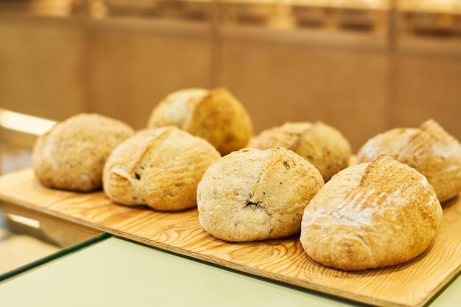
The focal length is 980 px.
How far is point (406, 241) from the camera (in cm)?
89.0
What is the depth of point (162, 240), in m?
0.977
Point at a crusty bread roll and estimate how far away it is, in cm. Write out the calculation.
Location: (372, 216)
Endpoints: (300, 238), (435, 197)
Size in pixels = sqrt((435 - 300)^2 + (238 - 197)^2) = 141 px
Real size: about 13.0 cm
Depth = focal length * real size / size in pixels = 980 * 13.0 / 141 = 90.4 cm
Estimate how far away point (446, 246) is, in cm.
94.6
